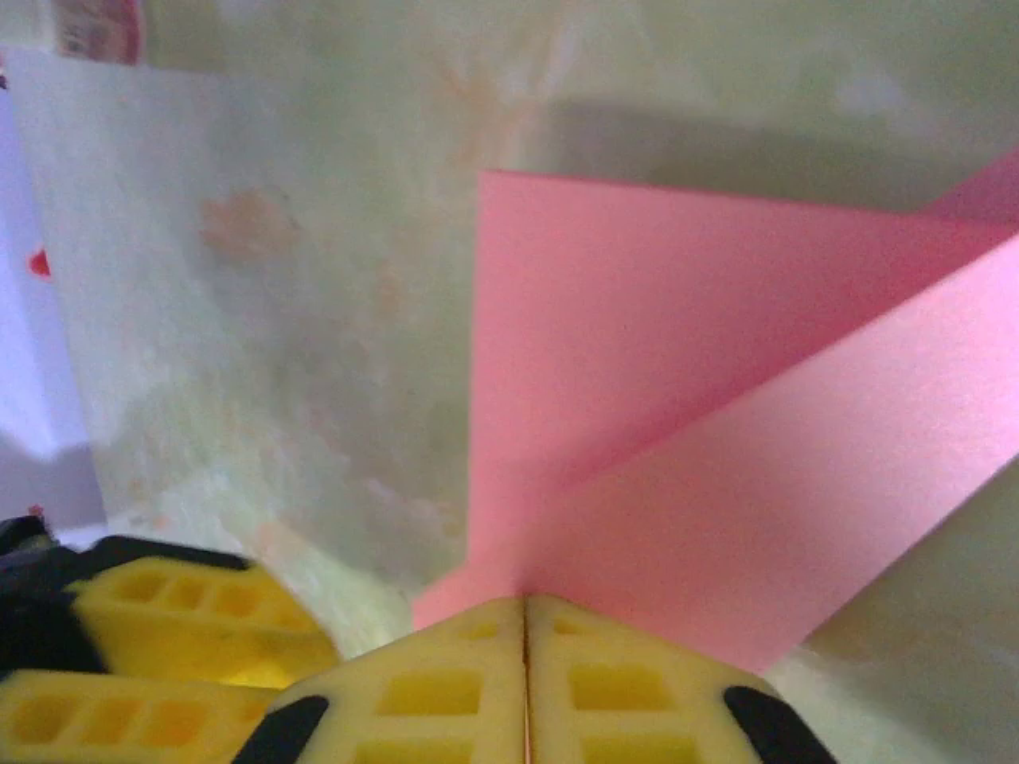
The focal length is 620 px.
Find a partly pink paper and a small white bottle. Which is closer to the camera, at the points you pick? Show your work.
Partly pink paper: pixel (730, 537), depth: about 8.9 cm
Small white bottle: pixel (156, 32), depth: about 22.9 cm
Compare the depths: 8.9 < 22.9
Closer to the camera: partly pink paper
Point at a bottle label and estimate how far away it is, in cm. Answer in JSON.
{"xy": [97, 31], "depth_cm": 22.2}
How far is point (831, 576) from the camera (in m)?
0.081
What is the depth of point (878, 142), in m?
0.070
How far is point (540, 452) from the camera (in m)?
0.119
